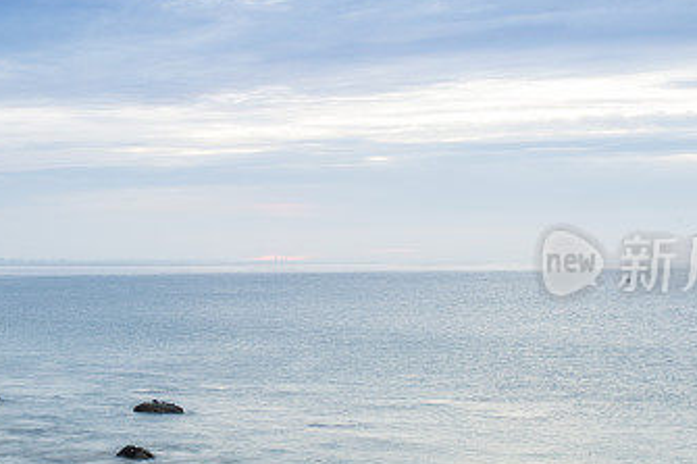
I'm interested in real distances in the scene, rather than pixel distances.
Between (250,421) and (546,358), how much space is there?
1309 inches

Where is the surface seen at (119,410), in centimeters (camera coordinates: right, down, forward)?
(-970, 767, 4330)

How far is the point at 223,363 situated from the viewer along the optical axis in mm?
65759

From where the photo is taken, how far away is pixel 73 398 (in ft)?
156

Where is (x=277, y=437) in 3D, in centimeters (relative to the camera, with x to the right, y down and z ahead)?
(-261, 756, 3796)

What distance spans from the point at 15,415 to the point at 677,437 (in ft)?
84.3

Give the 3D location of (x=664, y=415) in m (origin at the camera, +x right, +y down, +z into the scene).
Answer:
(13.14, 7.86, 46.99)

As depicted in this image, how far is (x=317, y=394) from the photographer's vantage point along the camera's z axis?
166ft

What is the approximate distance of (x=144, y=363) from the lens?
2529 inches

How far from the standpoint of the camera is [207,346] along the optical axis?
7778cm

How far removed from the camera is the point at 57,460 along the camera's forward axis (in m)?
32.7

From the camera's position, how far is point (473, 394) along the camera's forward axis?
51911 mm

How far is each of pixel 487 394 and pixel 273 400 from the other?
35.1 feet

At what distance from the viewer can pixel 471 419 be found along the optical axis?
43.6m

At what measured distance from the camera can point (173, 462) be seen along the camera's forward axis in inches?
1285
